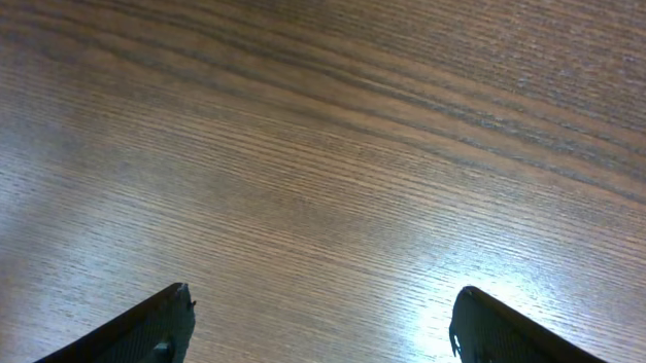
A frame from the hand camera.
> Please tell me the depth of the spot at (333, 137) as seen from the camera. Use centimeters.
About 16.1 centimetres
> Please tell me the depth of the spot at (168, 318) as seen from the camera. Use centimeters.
About 8.1 centimetres
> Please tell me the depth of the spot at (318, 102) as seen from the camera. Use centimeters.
About 15.8 centimetres
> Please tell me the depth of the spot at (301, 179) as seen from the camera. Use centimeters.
About 16.7 centimetres
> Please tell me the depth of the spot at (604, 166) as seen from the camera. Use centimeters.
About 15.5 centimetres
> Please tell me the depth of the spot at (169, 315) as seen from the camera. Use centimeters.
About 8.1 centimetres
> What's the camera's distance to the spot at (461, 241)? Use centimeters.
About 16.8 centimetres
